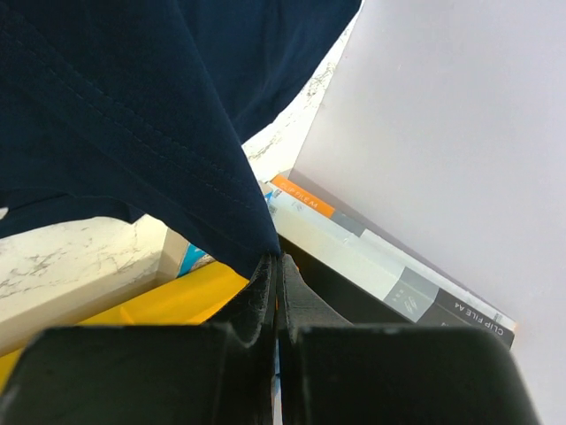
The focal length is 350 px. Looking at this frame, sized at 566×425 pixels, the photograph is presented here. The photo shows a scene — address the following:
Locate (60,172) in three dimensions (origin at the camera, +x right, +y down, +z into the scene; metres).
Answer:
(-0.119, -0.022, 0.184)

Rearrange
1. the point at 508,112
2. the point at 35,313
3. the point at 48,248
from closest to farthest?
the point at 48,248 → the point at 35,313 → the point at 508,112

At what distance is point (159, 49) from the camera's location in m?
0.15

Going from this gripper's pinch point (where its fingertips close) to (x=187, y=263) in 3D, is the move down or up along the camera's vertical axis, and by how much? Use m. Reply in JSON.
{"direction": "down", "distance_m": 0.027}

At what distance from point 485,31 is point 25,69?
1.186 feet

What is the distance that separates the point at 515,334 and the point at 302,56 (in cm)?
36.4

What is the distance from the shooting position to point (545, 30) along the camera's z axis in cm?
29.6

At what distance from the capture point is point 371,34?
37.1 cm

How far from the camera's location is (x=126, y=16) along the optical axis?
14.7cm

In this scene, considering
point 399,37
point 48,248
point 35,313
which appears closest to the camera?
point 48,248

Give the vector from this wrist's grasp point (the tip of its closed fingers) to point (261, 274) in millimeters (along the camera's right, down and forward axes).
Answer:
(-5, 0, -33)

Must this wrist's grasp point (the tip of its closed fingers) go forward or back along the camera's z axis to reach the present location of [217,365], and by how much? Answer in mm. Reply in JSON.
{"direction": "back", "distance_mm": 116}

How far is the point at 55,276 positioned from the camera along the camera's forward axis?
24.2 cm

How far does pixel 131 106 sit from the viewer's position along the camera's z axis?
6.31 inches

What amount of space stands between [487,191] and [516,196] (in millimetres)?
26

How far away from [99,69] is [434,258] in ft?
1.22

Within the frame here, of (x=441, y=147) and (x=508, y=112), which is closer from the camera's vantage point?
(x=508, y=112)

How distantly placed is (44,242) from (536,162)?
410 mm

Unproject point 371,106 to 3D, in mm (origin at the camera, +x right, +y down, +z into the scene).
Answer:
(103, -121, 391)

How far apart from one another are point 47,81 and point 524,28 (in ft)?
1.21

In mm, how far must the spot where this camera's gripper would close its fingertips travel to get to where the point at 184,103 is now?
84

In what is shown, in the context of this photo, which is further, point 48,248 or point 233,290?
point 233,290

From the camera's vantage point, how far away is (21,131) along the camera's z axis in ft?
0.54

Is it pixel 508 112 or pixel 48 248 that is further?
pixel 508 112

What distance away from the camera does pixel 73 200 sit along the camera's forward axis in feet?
0.68

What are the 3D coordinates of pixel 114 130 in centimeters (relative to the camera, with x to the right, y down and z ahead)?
(-8.0, -4.0, 16.4)

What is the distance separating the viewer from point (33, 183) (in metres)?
0.18
